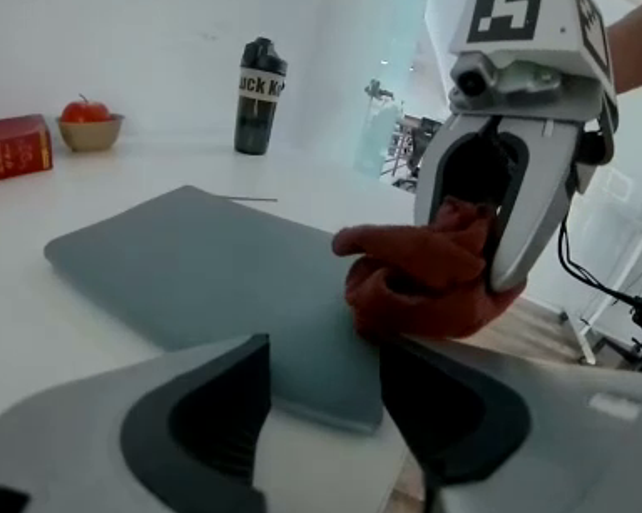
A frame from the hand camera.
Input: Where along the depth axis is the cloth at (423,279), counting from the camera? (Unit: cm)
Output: 10.8 cm.
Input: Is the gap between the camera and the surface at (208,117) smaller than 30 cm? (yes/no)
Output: No
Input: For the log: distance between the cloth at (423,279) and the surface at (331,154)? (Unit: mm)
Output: Best guess: 1155 mm.
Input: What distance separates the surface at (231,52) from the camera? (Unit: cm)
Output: The surface at (231,52) sits about 49.3 cm away.
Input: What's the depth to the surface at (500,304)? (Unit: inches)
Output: Around 4.7 in.
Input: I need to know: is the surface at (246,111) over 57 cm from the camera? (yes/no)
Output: No
